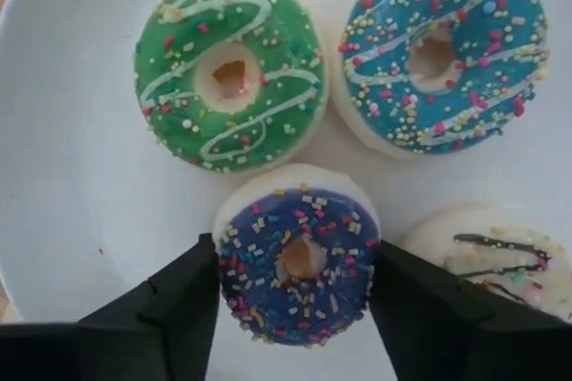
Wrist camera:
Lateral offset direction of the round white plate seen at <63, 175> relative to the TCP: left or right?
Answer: Left.
